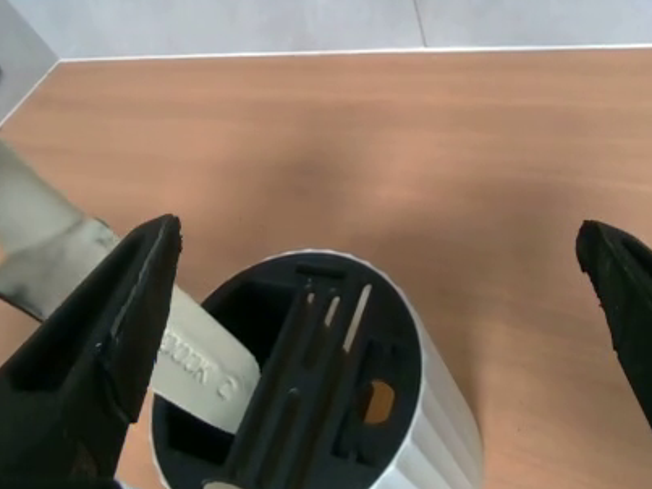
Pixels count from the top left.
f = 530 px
Work out which of point (248, 76) and point (316, 289) is closer to the camera.
Answer:
point (316, 289)
Estimate depth: the knife holder at pixel (427, 441). Write numbers in words.
Answer:
twenty-five centimetres
Tell me if point (581, 439) is beyond 80 centimetres from the camera.
Answer:
no
Find the distance between point (539, 222) and the camera. Write numbers in words.
Answer:
forty-eight centimetres
Range to point (644, 460)? Write numbers in words.
Answer:
thirty-five centimetres
